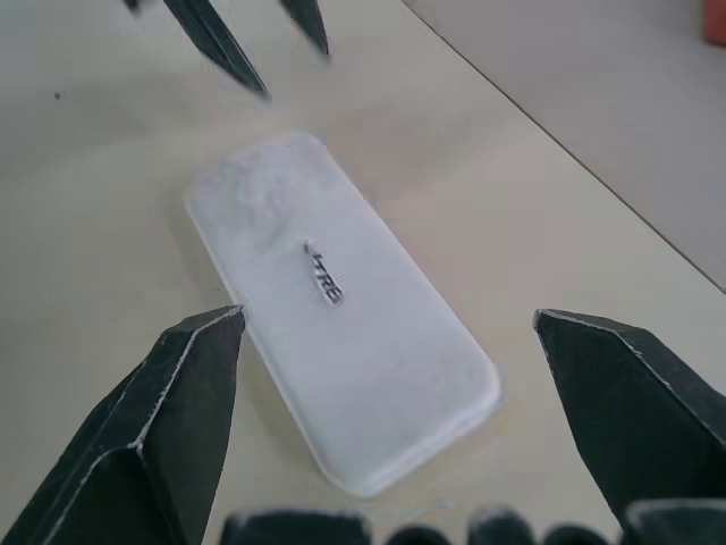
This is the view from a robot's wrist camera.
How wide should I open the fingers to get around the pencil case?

Something like 0.095 m.

